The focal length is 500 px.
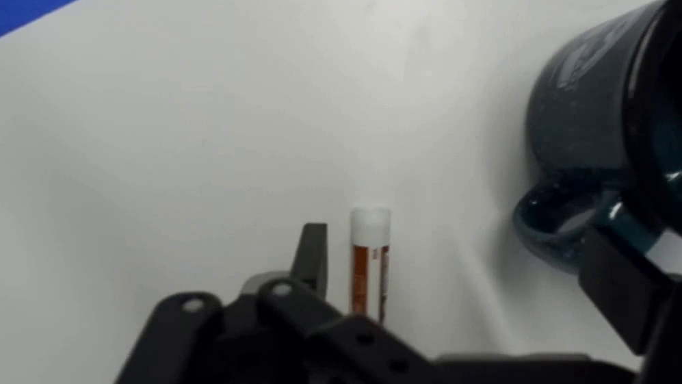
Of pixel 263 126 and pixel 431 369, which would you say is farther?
pixel 263 126

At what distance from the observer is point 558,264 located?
0.200m

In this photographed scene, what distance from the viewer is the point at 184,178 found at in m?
0.248

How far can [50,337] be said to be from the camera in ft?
0.840

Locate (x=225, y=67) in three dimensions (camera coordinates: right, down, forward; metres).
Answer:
(-0.055, -0.060, 0.243)

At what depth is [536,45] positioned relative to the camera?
24.6 centimetres

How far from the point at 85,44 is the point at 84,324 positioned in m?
0.136

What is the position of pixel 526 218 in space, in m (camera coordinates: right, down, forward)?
(0.083, 0.012, 0.221)

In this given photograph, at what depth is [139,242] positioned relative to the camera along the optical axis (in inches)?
9.89

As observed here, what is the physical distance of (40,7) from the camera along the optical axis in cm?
23.8

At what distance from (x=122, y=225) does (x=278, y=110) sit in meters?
0.095

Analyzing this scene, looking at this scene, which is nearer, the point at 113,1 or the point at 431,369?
the point at 431,369

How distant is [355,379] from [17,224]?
229mm

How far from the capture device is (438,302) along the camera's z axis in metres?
0.258

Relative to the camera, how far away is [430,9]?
0.796 ft

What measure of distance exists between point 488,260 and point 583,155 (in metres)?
0.083

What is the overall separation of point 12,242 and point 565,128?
26.1 cm

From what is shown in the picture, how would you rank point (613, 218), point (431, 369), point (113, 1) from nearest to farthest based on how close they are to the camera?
point (431, 369) < point (613, 218) < point (113, 1)

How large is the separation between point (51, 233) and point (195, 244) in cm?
6.9

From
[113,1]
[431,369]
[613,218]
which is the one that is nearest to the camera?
[431,369]

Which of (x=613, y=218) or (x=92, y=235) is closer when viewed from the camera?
(x=613, y=218)

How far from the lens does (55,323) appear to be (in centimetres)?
25.5

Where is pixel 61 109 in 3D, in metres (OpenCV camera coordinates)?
(-0.133, -0.039, 0.243)
